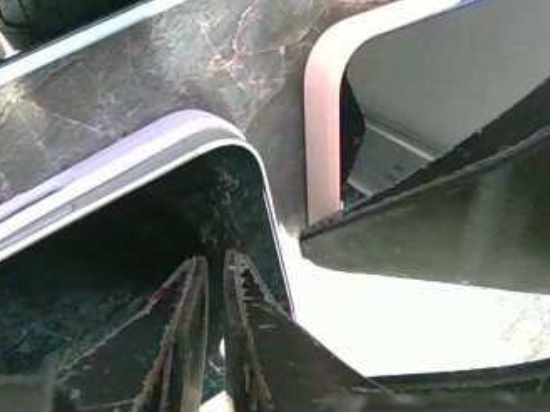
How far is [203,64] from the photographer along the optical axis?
0.152 m

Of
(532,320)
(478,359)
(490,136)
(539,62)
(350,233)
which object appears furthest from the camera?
(532,320)

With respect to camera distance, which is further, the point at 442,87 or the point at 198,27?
the point at 442,87

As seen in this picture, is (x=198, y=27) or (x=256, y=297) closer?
(x=256, y=297)

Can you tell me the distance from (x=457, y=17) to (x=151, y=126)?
9.3 centimetres

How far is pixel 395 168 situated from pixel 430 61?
0.031 metres

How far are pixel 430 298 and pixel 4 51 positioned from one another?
19.2 centimetres

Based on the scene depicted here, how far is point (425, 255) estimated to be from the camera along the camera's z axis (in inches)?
6.65

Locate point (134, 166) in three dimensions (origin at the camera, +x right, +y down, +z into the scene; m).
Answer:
(-0.030, -0.008, 0.138)

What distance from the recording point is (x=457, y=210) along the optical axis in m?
0.150

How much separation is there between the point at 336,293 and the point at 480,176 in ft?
0.293

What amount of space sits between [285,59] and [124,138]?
4.8 centimetres

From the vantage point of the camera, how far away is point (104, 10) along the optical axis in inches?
4.71

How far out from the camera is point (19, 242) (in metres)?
0.125

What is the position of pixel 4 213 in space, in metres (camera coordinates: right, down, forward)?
(-0.056, 0.002, 0.132)

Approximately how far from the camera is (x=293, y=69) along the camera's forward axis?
0.170m

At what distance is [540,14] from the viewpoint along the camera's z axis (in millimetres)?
209

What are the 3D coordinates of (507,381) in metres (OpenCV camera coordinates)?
(0.037, 0.028, 0.109)

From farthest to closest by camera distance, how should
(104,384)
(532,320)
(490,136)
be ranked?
(532,320) > (490,136) > (104,384)

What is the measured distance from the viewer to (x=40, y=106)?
131 millimetres

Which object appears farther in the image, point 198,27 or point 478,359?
point 478,359

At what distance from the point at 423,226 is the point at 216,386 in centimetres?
7.1

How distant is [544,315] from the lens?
13.00 inches
